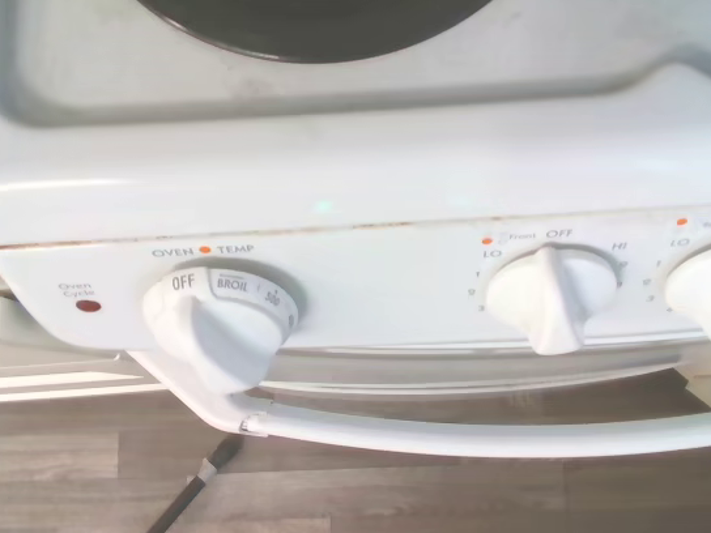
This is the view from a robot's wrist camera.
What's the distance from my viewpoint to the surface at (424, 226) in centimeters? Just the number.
28.2
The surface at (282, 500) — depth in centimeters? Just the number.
115.9
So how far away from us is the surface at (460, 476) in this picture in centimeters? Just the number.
116.2
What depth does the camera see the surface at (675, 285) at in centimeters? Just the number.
30.7
